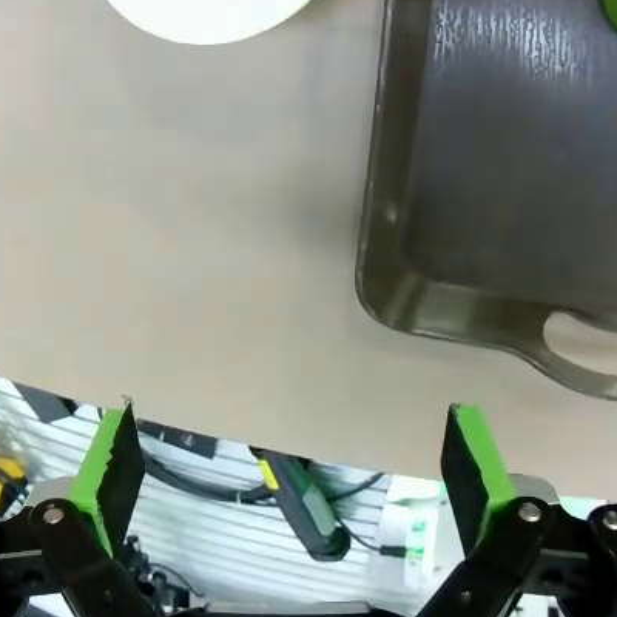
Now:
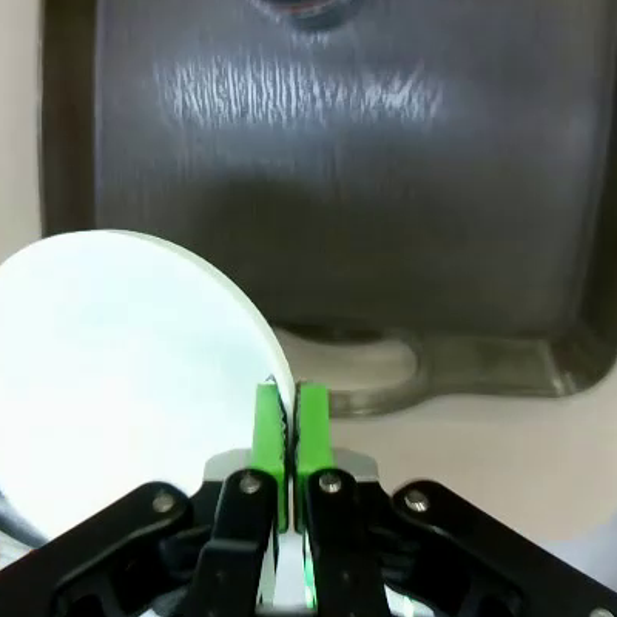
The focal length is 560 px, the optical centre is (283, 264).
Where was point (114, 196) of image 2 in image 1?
[424, 175]
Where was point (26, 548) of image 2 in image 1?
[170, 489]
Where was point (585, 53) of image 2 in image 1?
out of view
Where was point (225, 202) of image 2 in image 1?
[539, 193]
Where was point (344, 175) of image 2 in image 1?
out of view
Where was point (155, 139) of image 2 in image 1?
[478, 123]
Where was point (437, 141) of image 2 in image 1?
out of view
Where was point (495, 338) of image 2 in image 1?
out of view
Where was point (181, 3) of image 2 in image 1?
out of view
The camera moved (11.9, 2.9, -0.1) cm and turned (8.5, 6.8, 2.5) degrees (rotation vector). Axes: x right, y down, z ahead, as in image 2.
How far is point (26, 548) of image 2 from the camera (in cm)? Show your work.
In image 1: (170, 489)
Lens distortion: too large to triangulate
Depth ≈ 58.6 cm
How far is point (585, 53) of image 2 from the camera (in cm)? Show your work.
In image 1: out of view, so can't triangulate
Depth ≈ 22.0 cm
